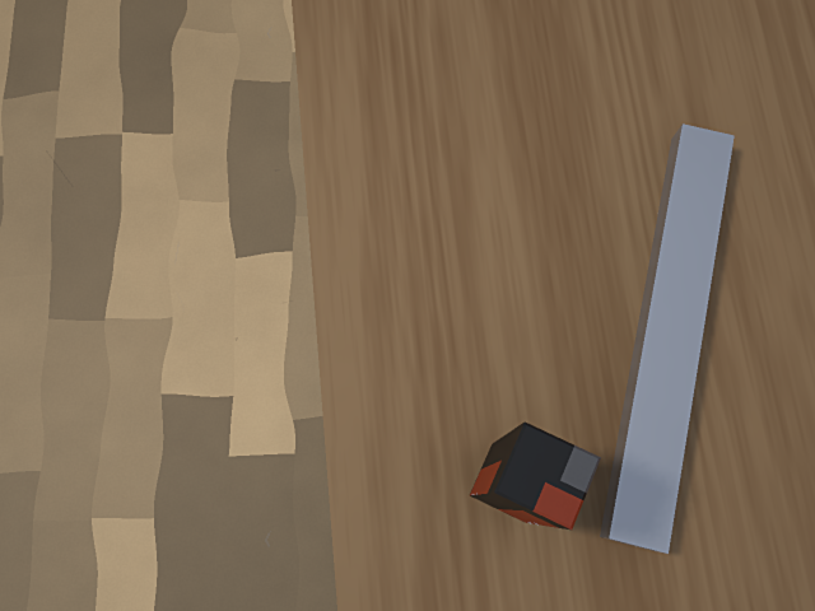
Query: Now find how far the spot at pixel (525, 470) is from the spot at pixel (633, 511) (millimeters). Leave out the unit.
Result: 90
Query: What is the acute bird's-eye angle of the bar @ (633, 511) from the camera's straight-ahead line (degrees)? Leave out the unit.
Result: 13
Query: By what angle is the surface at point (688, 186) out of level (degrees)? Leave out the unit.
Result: 0
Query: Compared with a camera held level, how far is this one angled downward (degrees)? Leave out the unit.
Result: 75
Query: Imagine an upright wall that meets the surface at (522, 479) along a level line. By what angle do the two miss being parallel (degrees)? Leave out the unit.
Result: 90
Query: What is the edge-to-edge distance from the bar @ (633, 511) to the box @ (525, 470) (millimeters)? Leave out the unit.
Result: 25
